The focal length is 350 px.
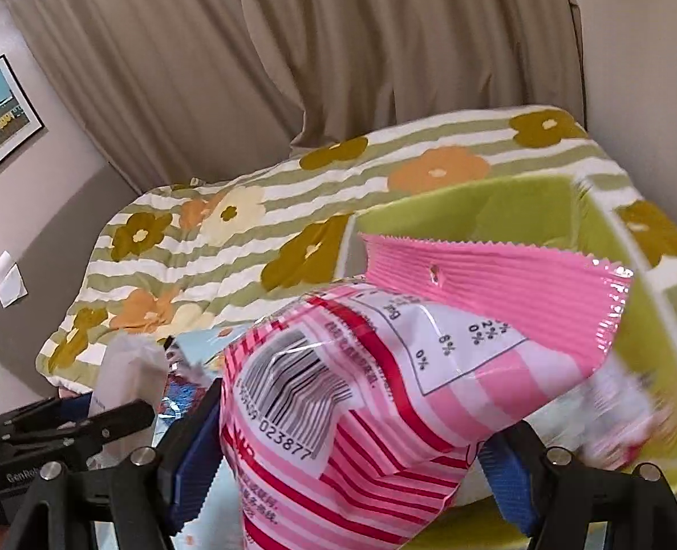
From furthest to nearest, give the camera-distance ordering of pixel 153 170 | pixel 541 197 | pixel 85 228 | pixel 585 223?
pixel 153 170, pixel 85 228, pixel 541 197, pixel 585 223

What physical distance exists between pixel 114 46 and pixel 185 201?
2.891 feet

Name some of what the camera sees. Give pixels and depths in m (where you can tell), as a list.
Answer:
- pink bag [382,406]: 0.072 m
- green box [656,315]

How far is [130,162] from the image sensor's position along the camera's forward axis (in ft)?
4.977

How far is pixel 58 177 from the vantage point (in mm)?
1197

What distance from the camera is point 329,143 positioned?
1.408m

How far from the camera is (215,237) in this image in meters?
1.141

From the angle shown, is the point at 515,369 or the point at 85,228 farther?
the point at 85,228

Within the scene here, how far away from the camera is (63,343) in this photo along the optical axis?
910mm

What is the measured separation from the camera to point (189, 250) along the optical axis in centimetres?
118.8

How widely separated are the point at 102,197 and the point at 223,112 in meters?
0.717

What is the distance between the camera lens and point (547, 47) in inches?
35.93

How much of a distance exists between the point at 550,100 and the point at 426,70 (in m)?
0.506

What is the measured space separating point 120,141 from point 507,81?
1.799 m

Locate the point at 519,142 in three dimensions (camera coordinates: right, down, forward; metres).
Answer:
(0.527, -0.397, 0.876)

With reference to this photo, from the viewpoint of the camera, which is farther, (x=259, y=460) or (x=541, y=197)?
(x=541, y=197)

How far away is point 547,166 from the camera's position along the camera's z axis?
0.755 m

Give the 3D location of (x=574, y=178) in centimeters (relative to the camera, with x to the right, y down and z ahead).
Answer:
(23.1, -9.8, 27.9)
